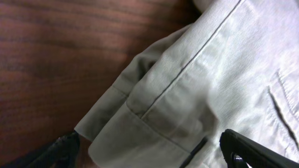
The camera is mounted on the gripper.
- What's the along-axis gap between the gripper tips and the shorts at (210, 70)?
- about 0.6 centimetres
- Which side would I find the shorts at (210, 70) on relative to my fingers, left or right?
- right
